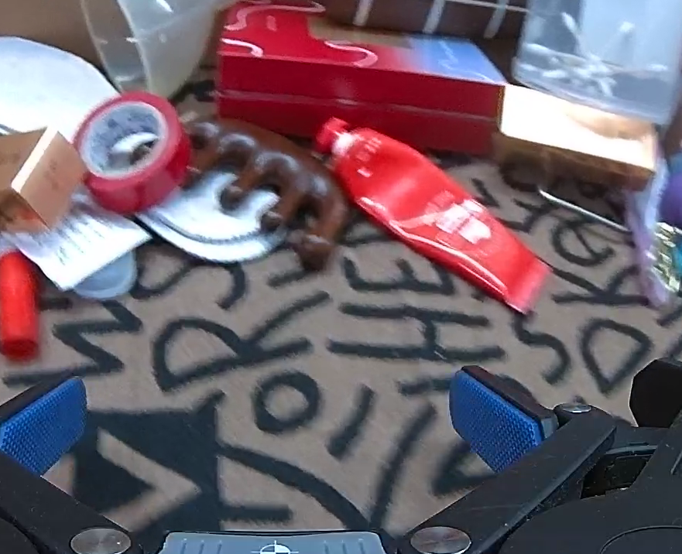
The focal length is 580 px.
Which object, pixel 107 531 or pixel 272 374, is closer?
pixel 107 531

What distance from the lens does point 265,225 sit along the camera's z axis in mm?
228

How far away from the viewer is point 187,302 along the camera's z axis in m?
0.208

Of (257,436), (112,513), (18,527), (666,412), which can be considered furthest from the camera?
(257,436)

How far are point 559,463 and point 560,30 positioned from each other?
0.248 meters

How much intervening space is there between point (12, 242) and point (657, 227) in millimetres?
282

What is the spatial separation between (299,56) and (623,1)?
6.56 inches

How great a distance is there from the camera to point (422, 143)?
11.16 inches

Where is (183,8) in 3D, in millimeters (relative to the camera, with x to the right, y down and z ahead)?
(-77, -134, 259)

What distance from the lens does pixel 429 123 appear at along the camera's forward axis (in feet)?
0.904

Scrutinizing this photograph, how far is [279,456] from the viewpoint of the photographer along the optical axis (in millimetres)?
169

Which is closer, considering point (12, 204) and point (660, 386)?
point (660, 386)

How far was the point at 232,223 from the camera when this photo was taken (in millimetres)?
228

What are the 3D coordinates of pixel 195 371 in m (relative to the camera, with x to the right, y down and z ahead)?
(-0.048, 0.032, 0.188)

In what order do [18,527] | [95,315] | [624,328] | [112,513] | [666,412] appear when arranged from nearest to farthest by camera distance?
[18,527] → [666,412] → [112,513] → [95,315] → [624,328]

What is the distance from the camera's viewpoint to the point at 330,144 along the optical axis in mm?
250

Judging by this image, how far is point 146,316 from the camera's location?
201 millimetres

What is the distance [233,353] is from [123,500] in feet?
0.209

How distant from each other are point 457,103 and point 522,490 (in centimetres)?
22.8

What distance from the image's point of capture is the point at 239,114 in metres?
0.261

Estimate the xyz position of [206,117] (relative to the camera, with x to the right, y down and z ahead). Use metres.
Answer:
(-0.061, -0.073, 0.254)

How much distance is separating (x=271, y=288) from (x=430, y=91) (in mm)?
125
